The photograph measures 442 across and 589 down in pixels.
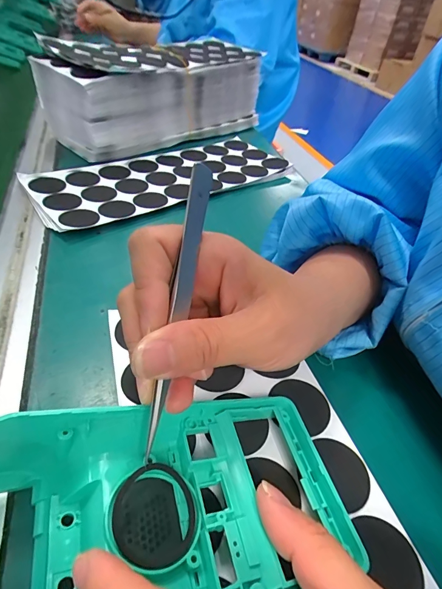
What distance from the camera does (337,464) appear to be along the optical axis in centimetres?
18.0

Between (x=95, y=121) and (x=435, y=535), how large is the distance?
452mm

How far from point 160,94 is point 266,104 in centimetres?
55.1

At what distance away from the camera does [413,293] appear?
19.6cm

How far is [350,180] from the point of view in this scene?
27.9cm

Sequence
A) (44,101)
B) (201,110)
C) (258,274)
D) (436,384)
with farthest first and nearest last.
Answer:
(201,110) → (44,101) → (436,384) → (258,274)

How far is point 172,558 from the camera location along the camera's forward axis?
134 millimetres

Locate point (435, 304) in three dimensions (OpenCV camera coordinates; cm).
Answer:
(10.8, 0.5, 17.8)

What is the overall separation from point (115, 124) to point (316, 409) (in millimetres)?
387

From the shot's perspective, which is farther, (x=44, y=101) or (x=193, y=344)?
(x=44, y=101)

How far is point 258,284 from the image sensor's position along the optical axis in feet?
0.51

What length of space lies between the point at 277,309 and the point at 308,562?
0.297 ft

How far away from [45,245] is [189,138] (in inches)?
11.78

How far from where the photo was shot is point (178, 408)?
155mm

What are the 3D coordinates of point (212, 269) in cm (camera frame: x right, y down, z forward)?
(-0.3, -1.1, 15.1)

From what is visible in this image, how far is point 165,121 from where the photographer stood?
467mm

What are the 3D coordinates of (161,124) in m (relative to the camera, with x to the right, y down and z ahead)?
(-0.078, -0.223, 0.463)

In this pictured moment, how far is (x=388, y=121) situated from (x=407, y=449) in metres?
0.23

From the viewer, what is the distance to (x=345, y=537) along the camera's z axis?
14.9cm

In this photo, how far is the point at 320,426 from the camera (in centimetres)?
19.2

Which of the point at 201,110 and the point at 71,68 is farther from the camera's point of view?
the point at 201,110

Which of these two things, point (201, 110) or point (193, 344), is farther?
point (201, 110)

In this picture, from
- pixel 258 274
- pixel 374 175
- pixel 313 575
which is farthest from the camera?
pixel 374 175
